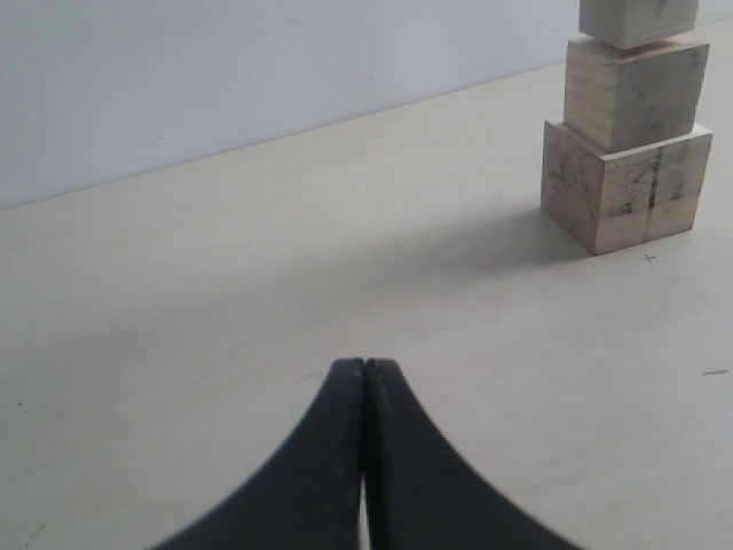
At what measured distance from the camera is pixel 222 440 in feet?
1.083

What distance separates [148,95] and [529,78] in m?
0.455

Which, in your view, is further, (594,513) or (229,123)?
(229,123)

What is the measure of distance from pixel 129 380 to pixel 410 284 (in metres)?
0.205

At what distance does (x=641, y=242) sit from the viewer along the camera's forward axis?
41.7cm

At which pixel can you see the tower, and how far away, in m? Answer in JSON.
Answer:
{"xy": [628, 149], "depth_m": 0.379}

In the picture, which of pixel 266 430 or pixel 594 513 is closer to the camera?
pixel 594 513

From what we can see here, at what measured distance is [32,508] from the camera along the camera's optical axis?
0.312m

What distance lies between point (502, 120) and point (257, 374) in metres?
0.408

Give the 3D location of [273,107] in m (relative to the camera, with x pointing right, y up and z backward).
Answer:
(-0.107, 0.167, -0.663)

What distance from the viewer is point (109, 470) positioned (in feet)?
1.068

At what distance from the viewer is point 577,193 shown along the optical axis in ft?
1.359

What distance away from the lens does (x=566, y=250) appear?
0.425 meters

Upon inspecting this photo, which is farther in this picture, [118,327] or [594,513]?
[118,327]

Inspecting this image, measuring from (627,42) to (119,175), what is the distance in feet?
1.771

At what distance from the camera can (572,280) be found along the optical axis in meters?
0.397

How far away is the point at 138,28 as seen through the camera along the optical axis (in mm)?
578

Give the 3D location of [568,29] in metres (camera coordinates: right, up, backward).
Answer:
(0.260, 0.280, -0.724)
